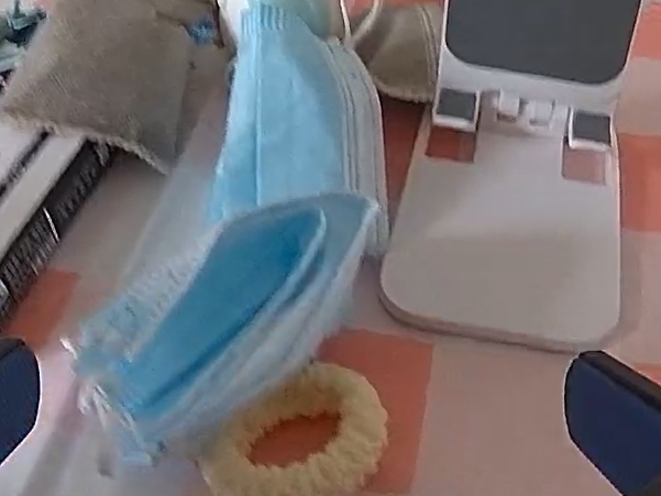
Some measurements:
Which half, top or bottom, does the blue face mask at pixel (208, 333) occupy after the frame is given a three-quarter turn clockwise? bottom
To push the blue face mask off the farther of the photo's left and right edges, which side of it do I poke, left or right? left
